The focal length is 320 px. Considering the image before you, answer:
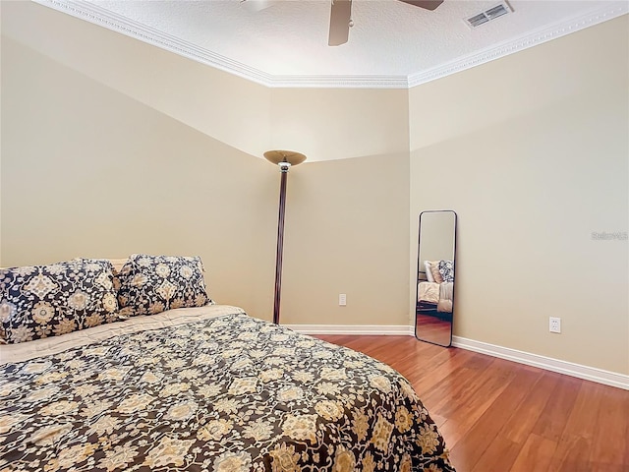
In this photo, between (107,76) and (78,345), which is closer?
(78,345)

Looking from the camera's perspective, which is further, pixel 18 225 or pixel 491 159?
pixel 491 159

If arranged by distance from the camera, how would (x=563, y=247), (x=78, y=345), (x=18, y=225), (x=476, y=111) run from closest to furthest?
(x=78, y=345) → (x=18, y=225) → (x=563, y=247) → (x=476, y=111)

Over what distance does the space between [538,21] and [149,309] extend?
3.51 metres

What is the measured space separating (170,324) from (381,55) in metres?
2.87

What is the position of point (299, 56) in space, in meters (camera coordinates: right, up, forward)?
(-0.14, 1.68, 3.00)

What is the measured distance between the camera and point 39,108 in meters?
2.14

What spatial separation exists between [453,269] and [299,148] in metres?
1.96

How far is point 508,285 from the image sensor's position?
2.75m

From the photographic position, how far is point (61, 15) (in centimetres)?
225

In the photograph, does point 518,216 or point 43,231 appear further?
point 518,216

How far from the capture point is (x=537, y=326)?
8.54 feet

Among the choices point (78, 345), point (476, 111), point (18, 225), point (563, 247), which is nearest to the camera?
point (78, 345)

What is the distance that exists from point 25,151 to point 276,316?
222 cm

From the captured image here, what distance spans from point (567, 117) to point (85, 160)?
12.0ft

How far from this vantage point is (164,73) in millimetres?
2695

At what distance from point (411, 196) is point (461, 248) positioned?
0.74 m

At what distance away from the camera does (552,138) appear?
256 cm

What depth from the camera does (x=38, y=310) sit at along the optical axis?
1.51 metres

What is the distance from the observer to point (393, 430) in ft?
3.56

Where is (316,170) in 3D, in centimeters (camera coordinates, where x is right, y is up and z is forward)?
(3, 68, 335)

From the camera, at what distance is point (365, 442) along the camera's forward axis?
967 millimetres

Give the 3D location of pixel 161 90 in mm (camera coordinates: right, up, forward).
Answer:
(-1274, 1209, 2668)
